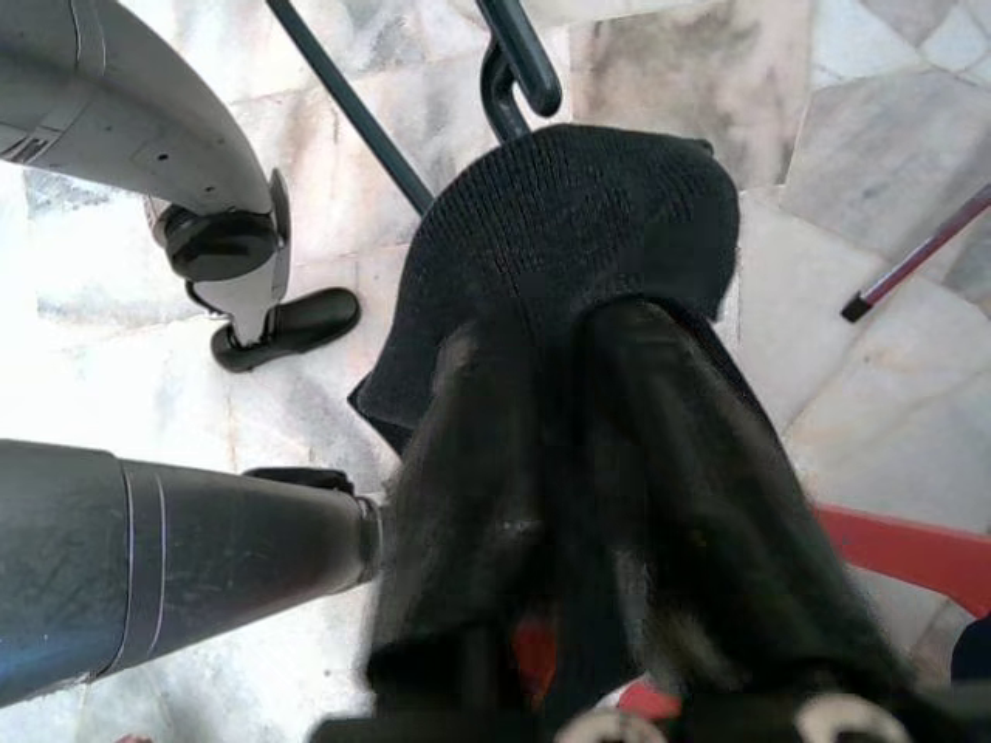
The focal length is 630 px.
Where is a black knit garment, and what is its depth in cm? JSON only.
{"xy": [573, 220], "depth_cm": 8.8}
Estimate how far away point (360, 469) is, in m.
0.732
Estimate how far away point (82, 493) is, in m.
0.220
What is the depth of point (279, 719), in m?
0.667
